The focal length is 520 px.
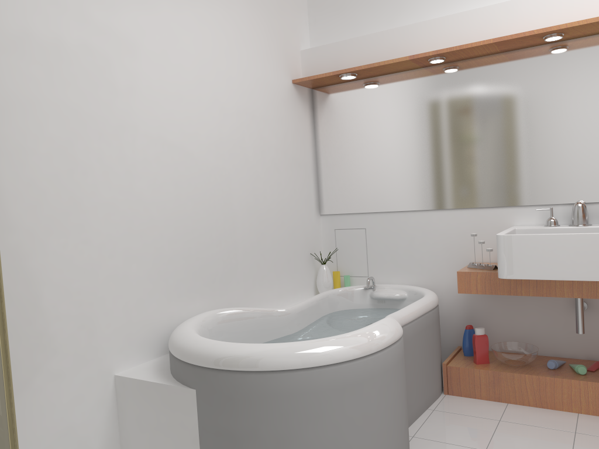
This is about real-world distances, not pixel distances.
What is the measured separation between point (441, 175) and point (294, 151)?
0.95 meters

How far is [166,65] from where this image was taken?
2.45m

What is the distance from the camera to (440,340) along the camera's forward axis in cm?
300

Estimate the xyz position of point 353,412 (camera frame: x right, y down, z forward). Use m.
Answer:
(0.19, 0.67, 1.86)

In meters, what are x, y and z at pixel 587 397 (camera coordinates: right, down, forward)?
(1.43, 0.86, 2.58)

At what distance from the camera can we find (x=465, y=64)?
3092 millimetres

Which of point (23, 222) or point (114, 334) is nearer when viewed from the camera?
point (23, 222)

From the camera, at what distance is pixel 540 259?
246 cm

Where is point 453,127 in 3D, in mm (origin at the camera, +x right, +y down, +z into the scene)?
(938, -589, 3155)

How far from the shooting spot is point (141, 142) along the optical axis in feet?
7.57

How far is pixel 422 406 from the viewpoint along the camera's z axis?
2.71m

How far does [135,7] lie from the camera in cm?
230

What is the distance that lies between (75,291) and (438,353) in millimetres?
1942

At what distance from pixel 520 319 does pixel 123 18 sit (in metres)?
2.64

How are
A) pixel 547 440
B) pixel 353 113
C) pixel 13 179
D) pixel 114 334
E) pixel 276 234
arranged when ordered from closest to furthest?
1. pixel 13 179
2. pixel 114 334
3. pixel 547 440
4. pixel 276 234
5. pixel 353 113

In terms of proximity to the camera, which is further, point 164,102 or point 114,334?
point 164,102

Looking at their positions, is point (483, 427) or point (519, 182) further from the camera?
point (519, 182)

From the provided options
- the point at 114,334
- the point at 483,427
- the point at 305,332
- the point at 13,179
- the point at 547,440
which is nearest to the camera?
the point at 13,179

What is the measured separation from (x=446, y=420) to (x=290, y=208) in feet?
5.05

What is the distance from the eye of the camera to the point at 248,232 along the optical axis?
2.97 meters

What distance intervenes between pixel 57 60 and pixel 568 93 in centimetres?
253

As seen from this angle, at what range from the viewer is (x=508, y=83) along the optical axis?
2.98 metres

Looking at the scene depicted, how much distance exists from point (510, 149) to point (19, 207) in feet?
8.29
